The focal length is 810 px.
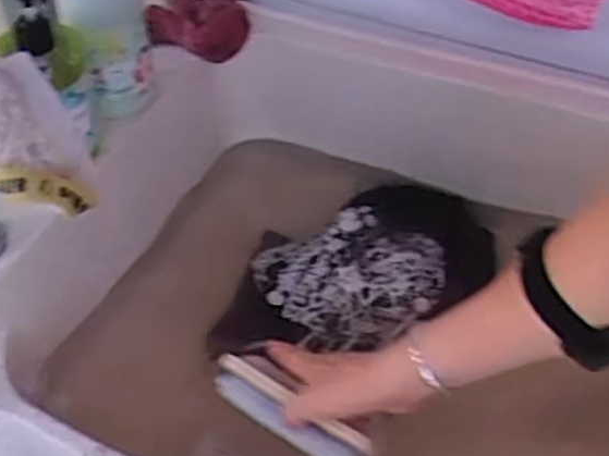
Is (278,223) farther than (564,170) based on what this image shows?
Yes

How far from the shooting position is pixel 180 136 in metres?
0.826

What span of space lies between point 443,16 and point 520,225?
224 millimetres

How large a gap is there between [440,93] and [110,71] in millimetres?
312

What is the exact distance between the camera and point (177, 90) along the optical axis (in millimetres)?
797

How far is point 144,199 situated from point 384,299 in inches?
10.13

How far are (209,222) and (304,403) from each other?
289mm

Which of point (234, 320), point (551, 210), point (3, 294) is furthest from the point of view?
point (551, 210)

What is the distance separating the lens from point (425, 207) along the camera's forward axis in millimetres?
856

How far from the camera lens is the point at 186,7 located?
80.1 cm

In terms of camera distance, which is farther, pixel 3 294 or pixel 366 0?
pixel 366 0

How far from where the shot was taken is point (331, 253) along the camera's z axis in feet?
2.626

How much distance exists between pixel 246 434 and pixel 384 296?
195mm

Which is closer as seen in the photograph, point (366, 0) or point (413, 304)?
point (413, 304)

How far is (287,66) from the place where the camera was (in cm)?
81.1

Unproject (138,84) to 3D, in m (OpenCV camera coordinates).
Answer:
(-0.149, -0.129, 0.716)

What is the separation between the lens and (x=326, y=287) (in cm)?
77.5

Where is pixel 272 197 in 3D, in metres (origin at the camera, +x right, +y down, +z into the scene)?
(-0.034, -0.033, 0.873)

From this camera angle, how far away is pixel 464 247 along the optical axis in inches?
32.62

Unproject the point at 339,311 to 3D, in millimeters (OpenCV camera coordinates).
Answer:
(32, 78, 763)

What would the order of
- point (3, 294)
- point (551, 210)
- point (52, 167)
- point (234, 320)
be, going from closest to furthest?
point (52, 167)
point (3, 294)
point (234, 320)
point (551, 210)

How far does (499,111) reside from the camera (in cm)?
77.1

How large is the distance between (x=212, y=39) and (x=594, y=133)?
0.364 m
